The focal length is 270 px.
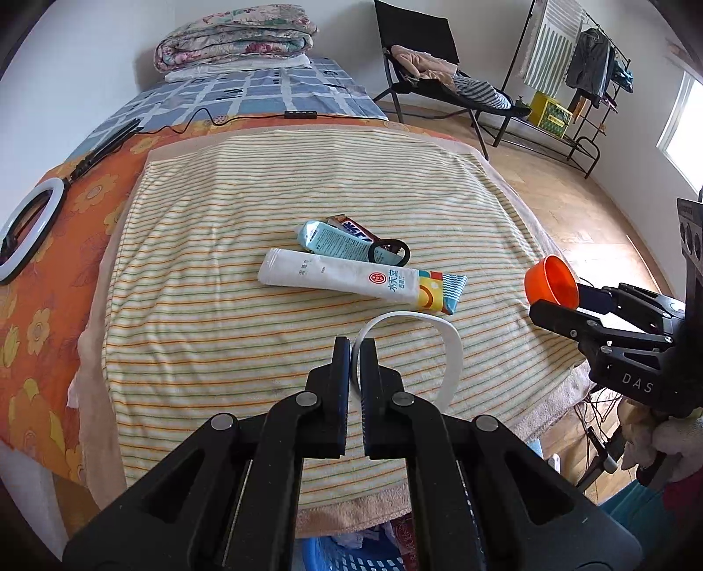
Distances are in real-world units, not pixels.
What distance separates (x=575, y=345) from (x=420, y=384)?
0.713ft

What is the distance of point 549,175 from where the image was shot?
1.483 meters

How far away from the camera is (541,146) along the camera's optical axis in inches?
72.38

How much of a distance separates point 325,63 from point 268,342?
1.479 metres

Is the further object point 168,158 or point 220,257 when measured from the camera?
point 168,158

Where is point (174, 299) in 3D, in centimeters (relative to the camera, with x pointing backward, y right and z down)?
(-20.4, -15.9, 2.0)

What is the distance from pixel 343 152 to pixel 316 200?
125 millimetres

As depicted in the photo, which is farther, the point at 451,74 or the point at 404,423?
the point at 451,74

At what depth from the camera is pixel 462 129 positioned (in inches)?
60.65

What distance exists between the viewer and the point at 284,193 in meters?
0.307

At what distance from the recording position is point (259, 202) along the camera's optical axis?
291 mm

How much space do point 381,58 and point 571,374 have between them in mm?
1892

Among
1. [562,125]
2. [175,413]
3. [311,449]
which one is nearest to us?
[311,449]

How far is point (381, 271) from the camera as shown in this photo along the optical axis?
9.25 inches

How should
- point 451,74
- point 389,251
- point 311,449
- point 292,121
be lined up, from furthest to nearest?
point 451,74
point 292,121
point 389,251
point 311,449

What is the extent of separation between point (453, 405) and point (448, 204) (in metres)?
0.266

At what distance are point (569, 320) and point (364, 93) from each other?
880 mm

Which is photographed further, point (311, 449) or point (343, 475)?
point (343, 475)

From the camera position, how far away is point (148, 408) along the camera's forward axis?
14.8 cm

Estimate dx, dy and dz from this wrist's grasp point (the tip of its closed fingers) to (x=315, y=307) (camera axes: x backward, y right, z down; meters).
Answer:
(-0.099, -0.031, -0.009)

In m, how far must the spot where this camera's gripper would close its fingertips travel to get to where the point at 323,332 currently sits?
0.090

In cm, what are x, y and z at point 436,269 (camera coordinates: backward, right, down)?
(-27.9, 8.9, -0.8)

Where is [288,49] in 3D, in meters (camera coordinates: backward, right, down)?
(-0.862, -0.281, -1.008)

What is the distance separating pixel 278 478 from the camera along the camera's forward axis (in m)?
0.047

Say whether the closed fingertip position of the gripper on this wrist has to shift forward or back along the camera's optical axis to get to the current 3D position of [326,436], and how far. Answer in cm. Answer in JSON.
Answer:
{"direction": "back", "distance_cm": 6.5}

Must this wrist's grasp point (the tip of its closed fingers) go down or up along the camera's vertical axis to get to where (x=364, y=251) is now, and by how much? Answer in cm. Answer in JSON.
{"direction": "up", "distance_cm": 5.9}

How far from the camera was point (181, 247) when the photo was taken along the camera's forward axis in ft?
0.779
